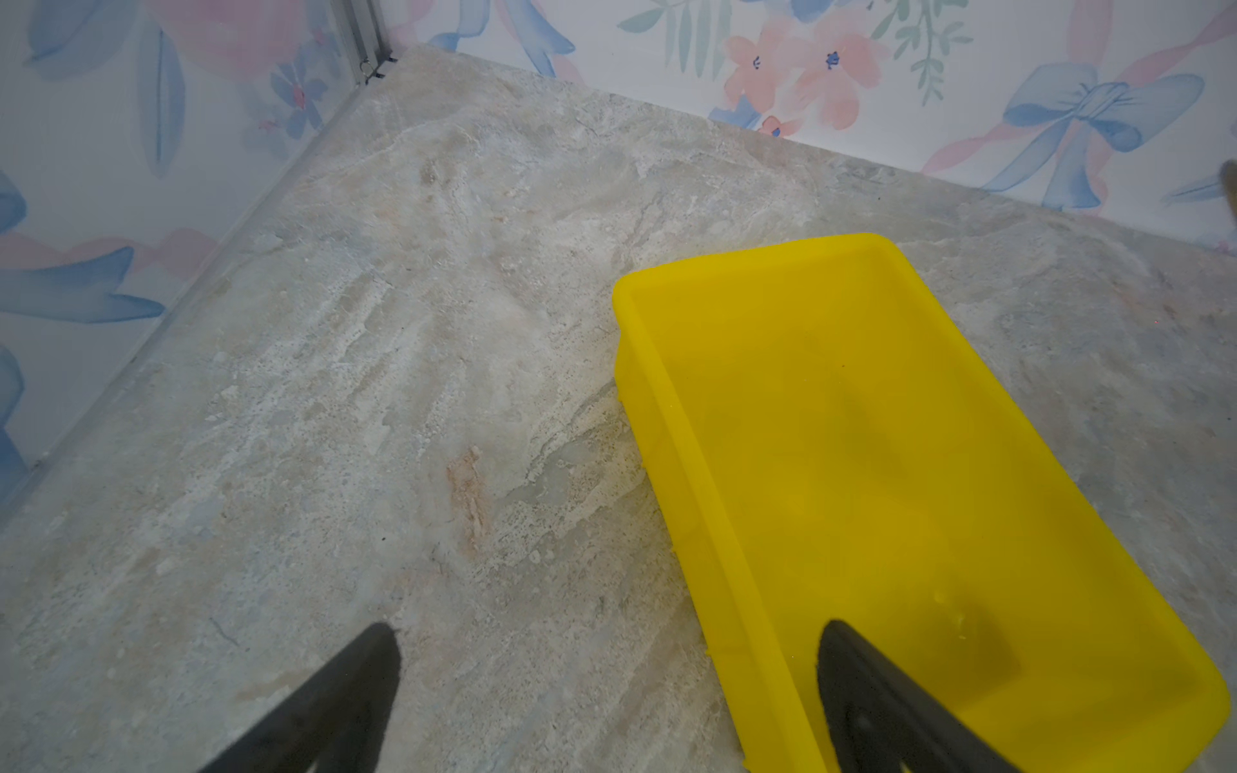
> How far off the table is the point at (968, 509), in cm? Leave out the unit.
3.3
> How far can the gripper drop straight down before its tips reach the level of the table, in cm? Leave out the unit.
13.7
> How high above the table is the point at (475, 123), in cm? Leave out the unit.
0.0
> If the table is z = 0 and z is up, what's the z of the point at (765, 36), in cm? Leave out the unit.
6.3
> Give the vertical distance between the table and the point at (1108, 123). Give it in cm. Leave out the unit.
6.1
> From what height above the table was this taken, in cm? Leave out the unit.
24.3
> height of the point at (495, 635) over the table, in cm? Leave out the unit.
0.0
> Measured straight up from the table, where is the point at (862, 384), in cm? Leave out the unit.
1.5
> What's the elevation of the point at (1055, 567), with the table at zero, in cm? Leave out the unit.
5.5
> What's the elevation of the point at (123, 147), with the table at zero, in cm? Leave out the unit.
3.8
